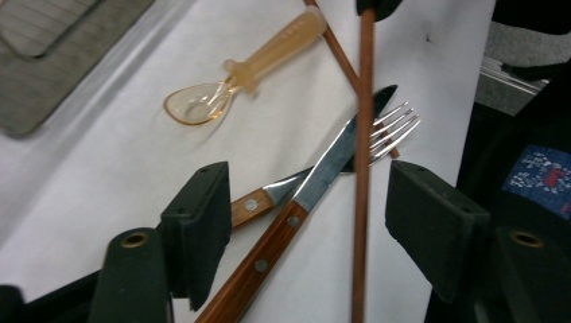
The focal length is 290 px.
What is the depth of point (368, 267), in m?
0.159
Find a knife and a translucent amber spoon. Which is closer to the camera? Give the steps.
Knife: at (226, 307), depth ≈ 13.6 cm
Translucent amber spoon: at (197, 104), depth ≈ 18.6 cm
Depths: 13.6 < 18.6
Closer to the camera: knife
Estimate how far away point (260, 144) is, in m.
0.181
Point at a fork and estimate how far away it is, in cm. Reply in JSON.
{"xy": [259, 202], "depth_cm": 15.5}
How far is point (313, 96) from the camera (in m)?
0.199
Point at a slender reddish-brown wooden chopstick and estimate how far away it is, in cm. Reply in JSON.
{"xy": [368, 16], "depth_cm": 16.0}
